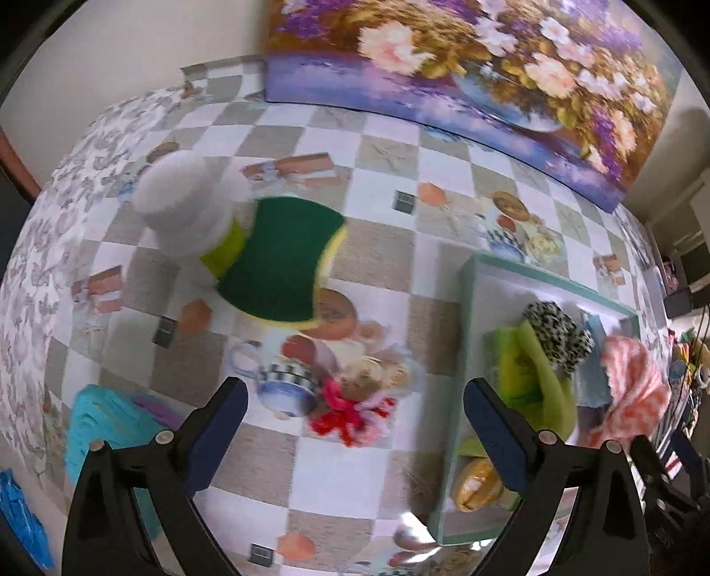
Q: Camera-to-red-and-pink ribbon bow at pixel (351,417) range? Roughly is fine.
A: 17 centimetres
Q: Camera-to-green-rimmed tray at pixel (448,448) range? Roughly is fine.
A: 17 centimetres
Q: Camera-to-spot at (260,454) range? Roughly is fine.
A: 17 centimetres
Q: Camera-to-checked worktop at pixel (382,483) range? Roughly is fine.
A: 17 centimetres
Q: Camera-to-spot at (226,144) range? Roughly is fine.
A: 25 centimetres
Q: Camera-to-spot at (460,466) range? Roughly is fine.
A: 17 centimetres
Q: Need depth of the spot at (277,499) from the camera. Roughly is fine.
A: 16 centimetres
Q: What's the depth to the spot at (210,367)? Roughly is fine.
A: 18 centimetres
